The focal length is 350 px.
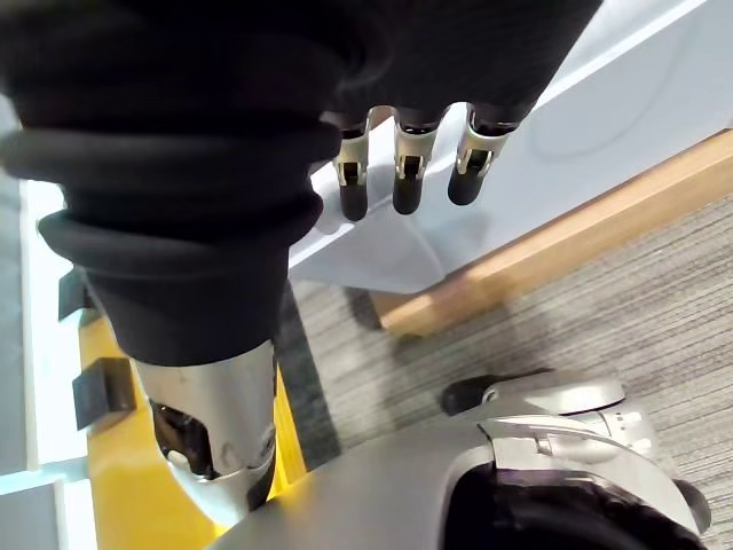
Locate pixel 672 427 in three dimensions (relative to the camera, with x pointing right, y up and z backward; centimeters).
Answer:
(40.2, -17.6, -44.8)

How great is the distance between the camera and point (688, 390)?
17.56 inches

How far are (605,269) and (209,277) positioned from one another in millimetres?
584

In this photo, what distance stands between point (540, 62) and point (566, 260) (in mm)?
462

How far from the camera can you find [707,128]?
1.037ft

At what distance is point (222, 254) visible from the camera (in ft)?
0.17

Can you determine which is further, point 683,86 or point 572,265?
point 572,265

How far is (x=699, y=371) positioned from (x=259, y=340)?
23.48 inches

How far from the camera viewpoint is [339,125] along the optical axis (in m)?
0.09

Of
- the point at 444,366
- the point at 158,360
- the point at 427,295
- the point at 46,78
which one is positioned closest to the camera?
the point at 46,78

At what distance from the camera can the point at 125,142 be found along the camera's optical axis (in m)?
0.04

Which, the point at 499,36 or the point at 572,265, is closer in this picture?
the point at 499,36

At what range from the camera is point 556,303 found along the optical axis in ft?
1.70

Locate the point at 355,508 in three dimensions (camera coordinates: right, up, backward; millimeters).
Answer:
(-1, -53, -86)

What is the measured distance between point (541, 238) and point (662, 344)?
25.3 cm

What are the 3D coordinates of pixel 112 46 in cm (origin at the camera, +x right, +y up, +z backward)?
(-2.5, 2.5, -3.5)

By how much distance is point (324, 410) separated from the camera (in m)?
0.66

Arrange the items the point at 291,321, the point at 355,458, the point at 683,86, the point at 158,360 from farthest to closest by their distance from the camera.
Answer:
the point at 291,321 → the point at 683,86 → the point at 355,458 → the point at 158,360

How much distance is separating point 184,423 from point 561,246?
432mm

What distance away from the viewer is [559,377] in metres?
0.49

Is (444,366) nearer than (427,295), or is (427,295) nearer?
(427,295)

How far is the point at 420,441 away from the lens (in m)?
0.13
